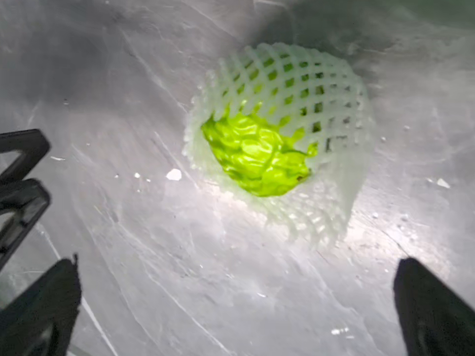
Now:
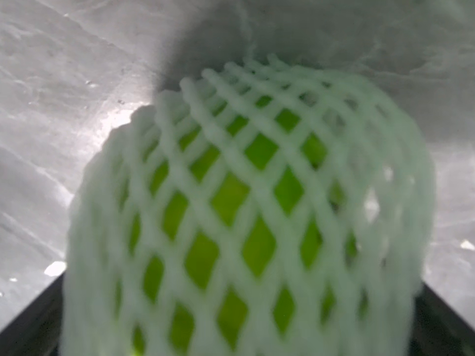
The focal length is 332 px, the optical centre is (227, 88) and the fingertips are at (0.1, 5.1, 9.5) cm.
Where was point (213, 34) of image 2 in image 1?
[277, 27]
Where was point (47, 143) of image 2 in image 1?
[185, 87]
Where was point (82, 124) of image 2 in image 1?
[205, 76]
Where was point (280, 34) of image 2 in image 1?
[311, 27]
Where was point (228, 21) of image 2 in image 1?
[285, 21]
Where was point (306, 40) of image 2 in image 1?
[324, 30]
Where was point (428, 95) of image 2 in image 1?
[397, 65]
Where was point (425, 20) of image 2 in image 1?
[391, 20]
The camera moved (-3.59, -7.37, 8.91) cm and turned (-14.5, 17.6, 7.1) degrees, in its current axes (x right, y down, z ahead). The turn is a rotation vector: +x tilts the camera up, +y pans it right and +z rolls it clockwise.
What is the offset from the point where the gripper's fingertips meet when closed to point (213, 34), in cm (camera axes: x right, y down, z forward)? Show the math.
In image 1: (277, 27)
Lens distortion: small
Without the rotation = (277, 27) rotated by (14.5, -17.6, -7.1) degrees = (159, -67)
Disparity in y = -67 − 34 = -101 px
Pixels from centre = -67 − 88 = -155 px
Depth = (focal length × move down − pixels from centre × move ahead) ÷ disparity = (332 × (-7.37) − (-155) × 8.91) ÷ (-101) = (-2446.84 − (-1381.05)) ÷ (-101) = -1065.79 ÷ (-101) = 10.6 cm
Right of the camera = (x − centre x) × depth ÷ focal length = (213 − 227) × 10.6 ÷ 332 = -0.4 cm
Down from the camera = (y − centre y) × depth ÷ focal length = (34 − 88) × 10.6 ÷ 332 = -1.7 cm
Offset = (right, down, depth) − fingertips = (-0.4, -1.7, 10.6) − (0.1, 5.1, 9.5) = (-0.5, -6.8, 1.1) cm
Between the fingers? no
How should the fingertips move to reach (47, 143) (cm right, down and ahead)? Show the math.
In image 1: (185, 87)
Lens distortion: small
Without the rotation = (185, 87) rotated by (14.5, -17.6, -7.1) degrees = (64, 9)
Disparity in y = 9 − 143 = -134 px
Pixels from centre = 9 − 88 = -79 px
Depth = (focal length × move down − pixels from centre × move ahead) ÷ disparity = (332 × (-7.37) − (-79) × 8.91) ÷ (-134) = (-2446.84 − (-703.89)) ÷ (-134) = -1742.95 ÷ (-134) = 13.0 cm
Right of the camera ≈ -7.1 cm
Down from the camera ≈ 2.0 cm
Offset = (right, down, depth) − fingertips = (-7.1, 2.0, 13.0) − (0.1, 5.1, 9.5) = (-7.2, -3.1, 3.5) cm
Between the fingers? no
